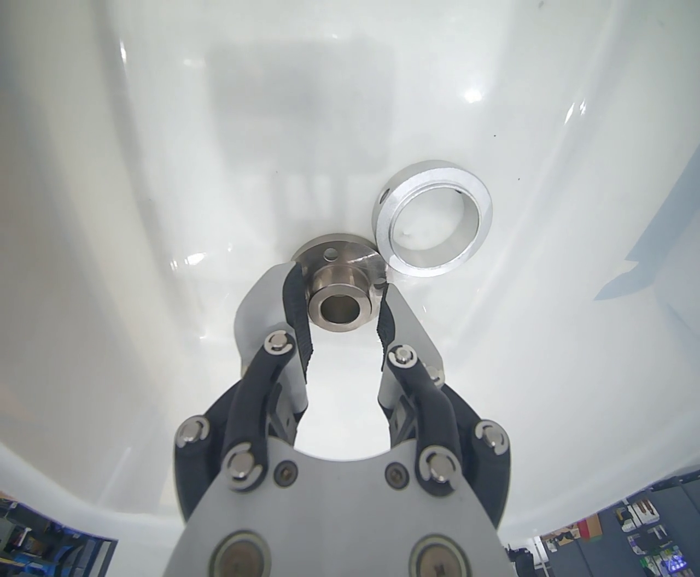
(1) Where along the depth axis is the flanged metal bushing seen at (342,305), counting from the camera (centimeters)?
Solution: about 12.9 centimeters
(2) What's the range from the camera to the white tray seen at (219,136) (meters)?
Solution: about 0.099 meters
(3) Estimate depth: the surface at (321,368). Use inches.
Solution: about 7.2 inches
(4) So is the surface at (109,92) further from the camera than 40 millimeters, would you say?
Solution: yep
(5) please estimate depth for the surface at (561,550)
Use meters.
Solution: about 3.187 meters
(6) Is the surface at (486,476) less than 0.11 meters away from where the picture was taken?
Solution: yep
